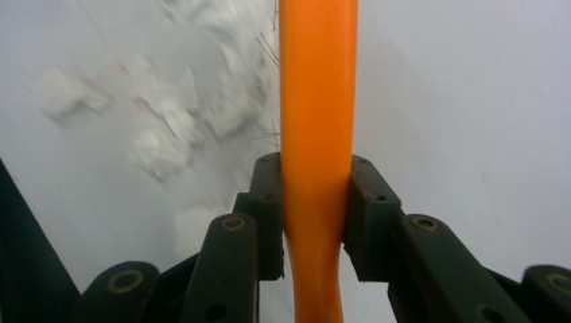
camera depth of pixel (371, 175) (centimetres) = 9.0
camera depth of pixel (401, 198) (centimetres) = 21.7
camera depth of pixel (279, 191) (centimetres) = 8.2
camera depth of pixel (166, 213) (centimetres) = 20.8
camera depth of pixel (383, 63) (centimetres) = 23.8
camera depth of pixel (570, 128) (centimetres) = 23.4
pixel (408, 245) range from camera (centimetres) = 6.6
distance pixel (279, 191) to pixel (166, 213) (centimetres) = 15.3
